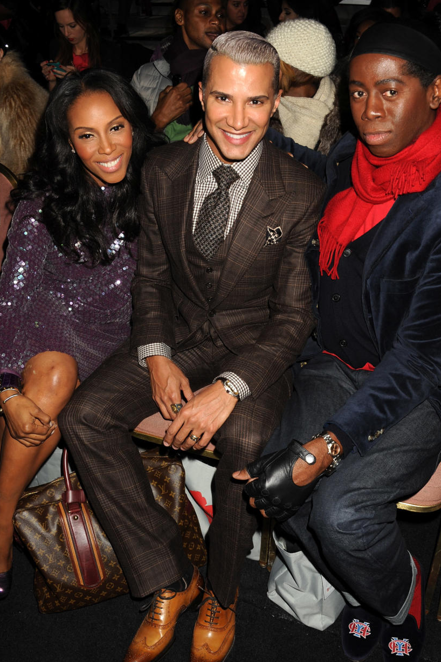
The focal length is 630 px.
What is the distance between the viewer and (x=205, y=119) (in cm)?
202

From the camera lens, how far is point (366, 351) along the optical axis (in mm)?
2135

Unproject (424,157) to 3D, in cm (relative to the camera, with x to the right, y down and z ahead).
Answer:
(61, -52, 188)

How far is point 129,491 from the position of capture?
2.06 m

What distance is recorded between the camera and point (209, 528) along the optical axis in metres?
2.21

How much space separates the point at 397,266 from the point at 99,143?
109cm

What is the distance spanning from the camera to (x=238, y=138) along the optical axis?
1982 millimetres

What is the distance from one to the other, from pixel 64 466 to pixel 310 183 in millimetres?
1306

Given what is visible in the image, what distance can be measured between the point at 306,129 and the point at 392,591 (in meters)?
2.12

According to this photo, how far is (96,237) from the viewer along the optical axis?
7.51 feet

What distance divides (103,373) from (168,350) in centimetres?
24

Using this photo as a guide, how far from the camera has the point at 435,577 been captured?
2.26 meters

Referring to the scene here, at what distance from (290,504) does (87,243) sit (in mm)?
1166

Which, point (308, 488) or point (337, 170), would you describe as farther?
point (337, 170)

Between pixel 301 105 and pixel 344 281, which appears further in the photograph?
pixel 301 105

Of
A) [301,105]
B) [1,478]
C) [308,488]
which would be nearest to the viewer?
[308,488]

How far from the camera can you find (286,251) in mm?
2172

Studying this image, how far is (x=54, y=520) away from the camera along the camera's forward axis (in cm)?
217

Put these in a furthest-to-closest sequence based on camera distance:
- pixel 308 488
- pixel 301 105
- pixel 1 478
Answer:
pixel 301 105 > pixel 1 478 > pixel 308 488

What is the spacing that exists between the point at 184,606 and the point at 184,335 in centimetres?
96

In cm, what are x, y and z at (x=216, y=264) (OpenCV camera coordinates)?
(-1, -23, 216)

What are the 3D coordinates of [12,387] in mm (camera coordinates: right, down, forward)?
(-723, 196, 2187)

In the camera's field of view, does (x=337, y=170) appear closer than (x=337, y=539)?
No
